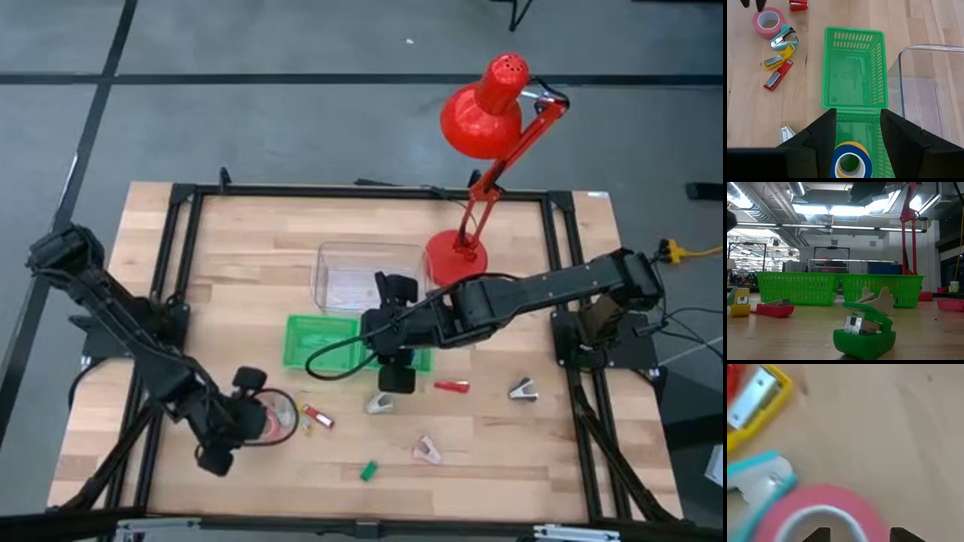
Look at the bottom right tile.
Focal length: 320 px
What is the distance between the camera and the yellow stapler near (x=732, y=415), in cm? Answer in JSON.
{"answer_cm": 16.8}
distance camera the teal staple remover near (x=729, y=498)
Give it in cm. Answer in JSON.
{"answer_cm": 16.7}
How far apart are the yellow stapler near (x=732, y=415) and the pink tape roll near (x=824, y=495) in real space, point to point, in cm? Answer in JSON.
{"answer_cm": 6.4}
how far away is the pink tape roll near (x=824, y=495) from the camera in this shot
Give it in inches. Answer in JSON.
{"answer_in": 6.4}
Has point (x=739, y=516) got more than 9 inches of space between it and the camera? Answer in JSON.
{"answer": false}
